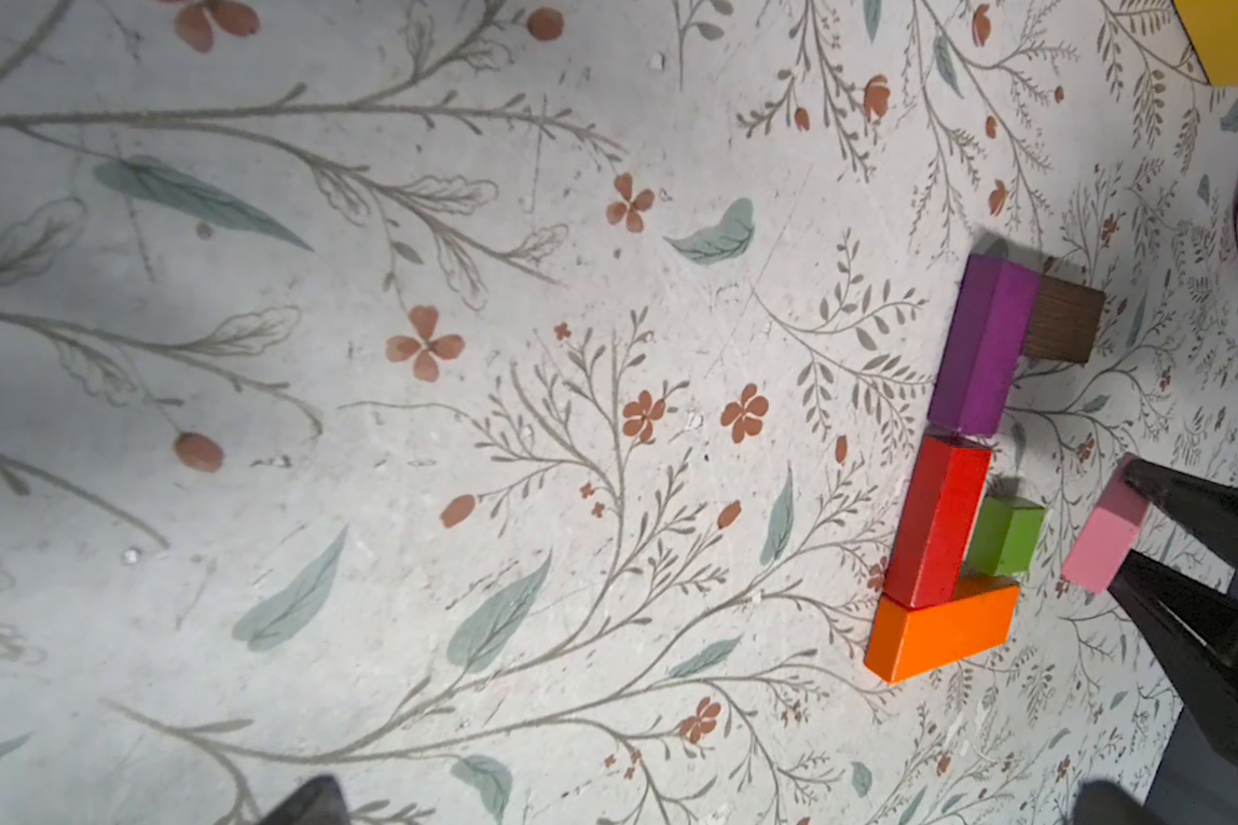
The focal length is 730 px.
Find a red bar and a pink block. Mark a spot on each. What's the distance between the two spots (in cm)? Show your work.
Red bar: pixel (943, 503), depth ≈ 26.2 cm
Pink block: pixel (1108, 538), depth ≈ 24.8 cm
Offset in the image plane ≈ 5.3 cm
Depth offset = 26.2 - 24.8 = 1.4 cm
Straight-line distance = sqrt(offset in the image plane^2 + depth offset^2) = sqrt(5.3^2 + 1.4^2) = 5.5 cm
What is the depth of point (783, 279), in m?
0.203
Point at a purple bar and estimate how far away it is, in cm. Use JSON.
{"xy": [1000, 287], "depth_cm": 24.9}
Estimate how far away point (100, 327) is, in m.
0.114
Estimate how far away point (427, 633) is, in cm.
16.3
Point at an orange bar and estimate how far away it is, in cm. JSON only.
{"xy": [921, 637], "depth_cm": 27.7}
